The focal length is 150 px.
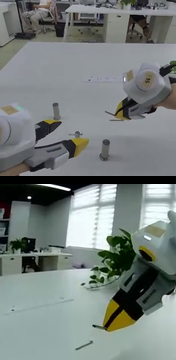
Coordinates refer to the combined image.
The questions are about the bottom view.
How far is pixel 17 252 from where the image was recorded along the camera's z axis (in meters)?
3.148

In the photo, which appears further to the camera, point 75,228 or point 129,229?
point 75,228

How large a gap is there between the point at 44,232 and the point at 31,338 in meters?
5.541

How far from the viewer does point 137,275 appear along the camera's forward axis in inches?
9.03

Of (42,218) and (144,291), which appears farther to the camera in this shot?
(42,218)

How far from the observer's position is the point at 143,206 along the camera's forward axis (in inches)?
101.20

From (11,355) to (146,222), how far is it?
2835 mm

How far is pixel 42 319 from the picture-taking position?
0.429 m

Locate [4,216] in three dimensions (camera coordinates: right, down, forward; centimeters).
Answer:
(-279.3, -204.5, 443.7)

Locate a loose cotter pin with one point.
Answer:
(84,343)

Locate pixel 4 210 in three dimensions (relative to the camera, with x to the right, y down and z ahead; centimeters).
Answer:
(-279.7, -227.5, 444.5)

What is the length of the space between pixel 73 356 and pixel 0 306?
1.181 ft

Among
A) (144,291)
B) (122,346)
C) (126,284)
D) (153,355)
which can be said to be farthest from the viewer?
(122,346)

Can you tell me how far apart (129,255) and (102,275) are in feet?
0.634

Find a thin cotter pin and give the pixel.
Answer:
(97,326)

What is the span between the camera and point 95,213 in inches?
141.67

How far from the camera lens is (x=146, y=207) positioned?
2538mm

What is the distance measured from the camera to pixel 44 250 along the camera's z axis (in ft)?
12.609

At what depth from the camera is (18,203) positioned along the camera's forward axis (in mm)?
4682
